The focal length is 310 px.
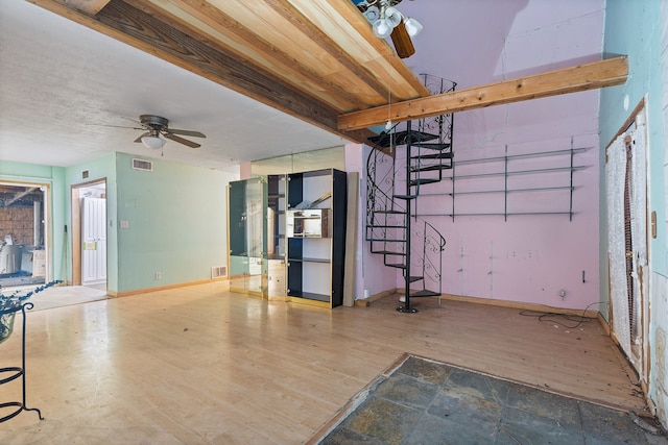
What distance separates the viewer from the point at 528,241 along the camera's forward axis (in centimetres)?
464

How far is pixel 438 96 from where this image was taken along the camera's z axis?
3.46 meters

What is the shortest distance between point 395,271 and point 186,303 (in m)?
3.65

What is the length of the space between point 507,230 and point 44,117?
20.7 ft

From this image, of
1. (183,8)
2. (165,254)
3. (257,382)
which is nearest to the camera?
(183,8)

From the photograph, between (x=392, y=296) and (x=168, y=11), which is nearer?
(x=168, y=11)

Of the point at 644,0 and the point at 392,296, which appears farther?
the point at 392,296

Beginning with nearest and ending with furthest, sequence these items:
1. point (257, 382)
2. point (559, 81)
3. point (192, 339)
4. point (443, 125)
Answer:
point (257, 382), point (559, 81), point (192, 339), point (443, 125)

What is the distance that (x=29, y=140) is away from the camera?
4.52 meters

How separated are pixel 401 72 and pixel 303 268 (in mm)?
3514

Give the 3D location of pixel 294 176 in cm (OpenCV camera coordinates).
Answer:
(-68, -80, 540)

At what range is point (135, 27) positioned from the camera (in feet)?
6.93

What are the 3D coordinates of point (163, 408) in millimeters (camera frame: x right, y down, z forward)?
(-1177, 1282, 2131)

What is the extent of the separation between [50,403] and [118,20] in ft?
8.79

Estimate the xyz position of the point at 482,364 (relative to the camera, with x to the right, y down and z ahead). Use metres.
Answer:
(1.34, 1.28, 2.79)

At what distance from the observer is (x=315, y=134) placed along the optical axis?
4484 millimetres

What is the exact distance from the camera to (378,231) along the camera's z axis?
5.37m

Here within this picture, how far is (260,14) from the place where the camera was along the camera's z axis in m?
2.15

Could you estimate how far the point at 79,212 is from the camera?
662cm

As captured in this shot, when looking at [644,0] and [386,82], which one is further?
[386,82]

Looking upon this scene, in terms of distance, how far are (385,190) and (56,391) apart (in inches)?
189

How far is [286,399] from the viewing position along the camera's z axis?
7.32 ft

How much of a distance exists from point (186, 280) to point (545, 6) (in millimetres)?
7403
